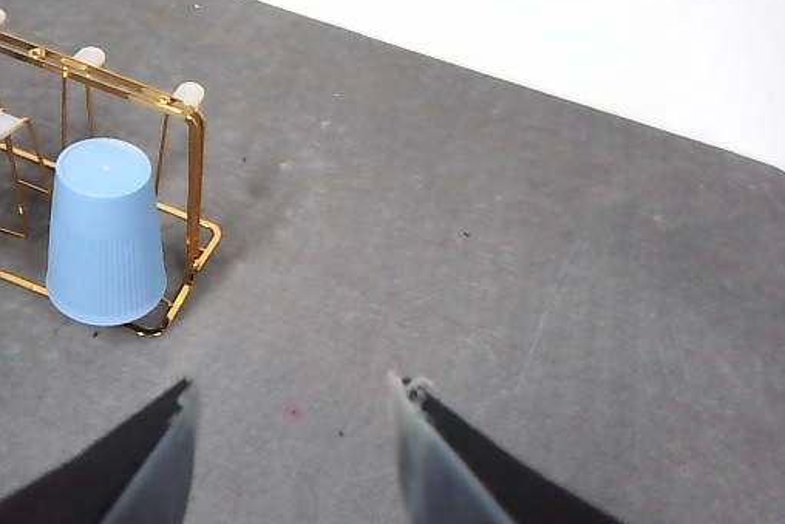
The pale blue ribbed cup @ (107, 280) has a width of 0.07 m.
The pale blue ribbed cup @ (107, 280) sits 0.44 m from the camera.
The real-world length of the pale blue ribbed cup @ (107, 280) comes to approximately 0.12 m.
